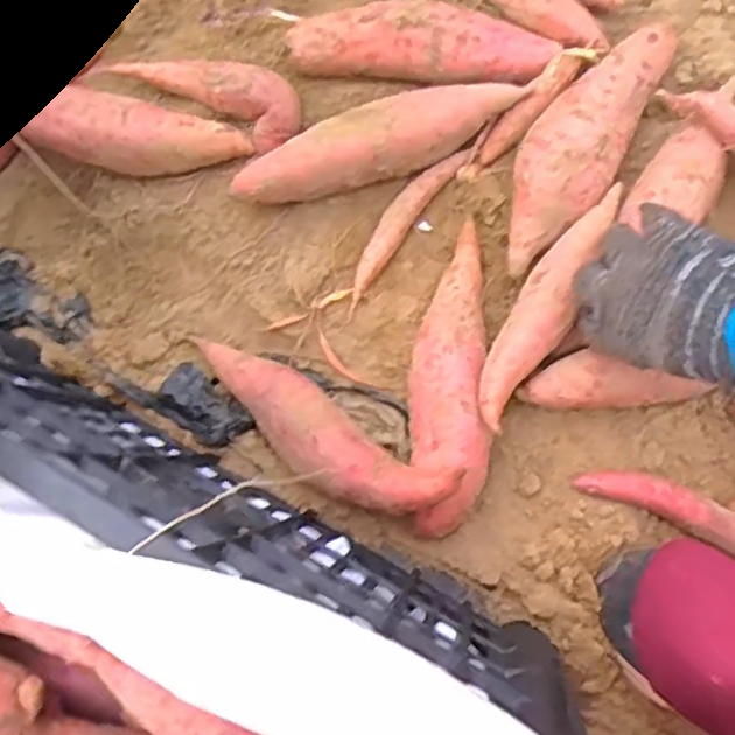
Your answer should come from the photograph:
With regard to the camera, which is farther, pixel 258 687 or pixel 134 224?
pixel 134 224

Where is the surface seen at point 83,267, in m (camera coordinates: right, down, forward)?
(-0.246, -0.086, 0.672)

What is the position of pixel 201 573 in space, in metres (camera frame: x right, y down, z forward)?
(-0.064, 0.079, 0.299)

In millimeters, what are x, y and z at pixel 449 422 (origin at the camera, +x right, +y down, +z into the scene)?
(57, 38, 538)

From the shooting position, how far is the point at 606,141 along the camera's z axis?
0.575 metres

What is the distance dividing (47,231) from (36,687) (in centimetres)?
43.0

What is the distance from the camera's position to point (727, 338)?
442mm

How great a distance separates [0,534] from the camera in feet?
1.011

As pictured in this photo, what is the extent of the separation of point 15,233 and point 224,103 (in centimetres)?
22.1

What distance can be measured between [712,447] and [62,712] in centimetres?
47.4

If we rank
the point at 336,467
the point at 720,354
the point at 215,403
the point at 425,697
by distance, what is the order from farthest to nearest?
the point at 215,403, the point at 336,467, the point at 720,354, the point at 425,697

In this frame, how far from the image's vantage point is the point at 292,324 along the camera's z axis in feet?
2.045

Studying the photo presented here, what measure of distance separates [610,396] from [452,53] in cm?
29.3

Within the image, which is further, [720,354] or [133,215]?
[133,215]

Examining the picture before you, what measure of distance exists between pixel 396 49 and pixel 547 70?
12.1 centimetres

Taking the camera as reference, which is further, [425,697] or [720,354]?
[720,354]

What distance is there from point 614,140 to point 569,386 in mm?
191

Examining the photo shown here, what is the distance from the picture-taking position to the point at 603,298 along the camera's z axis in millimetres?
504

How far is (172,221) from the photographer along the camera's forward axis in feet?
2.131

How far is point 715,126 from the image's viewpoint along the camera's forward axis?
564 mm

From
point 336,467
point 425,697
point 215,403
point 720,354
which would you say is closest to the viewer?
point 425,697

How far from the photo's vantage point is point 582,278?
20.31 inches

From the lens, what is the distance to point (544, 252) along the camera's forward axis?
0.593m
